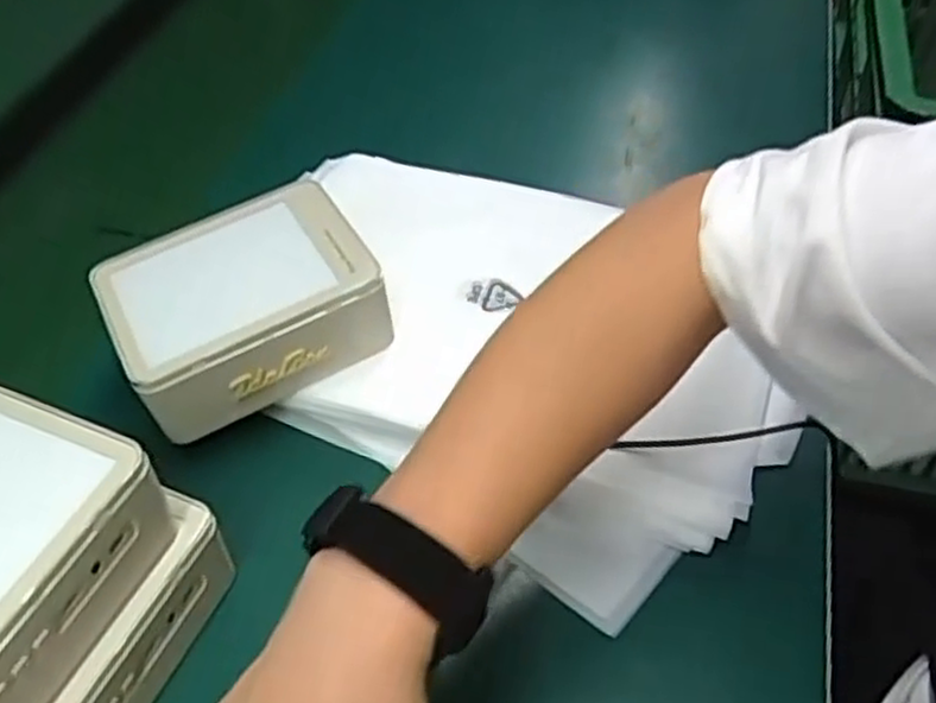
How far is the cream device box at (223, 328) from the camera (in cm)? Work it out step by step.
Endpoints: (123, 370), (376, 259)
True size ≈ 15.6 cm
Apparent size = √((376 - 123)² + (370 - 259)²) = 276 px
Focal length ≈ 870 px
Distance = focal length × true size / apparent size = 870 × 15.6 / 276 = 49.2 cm
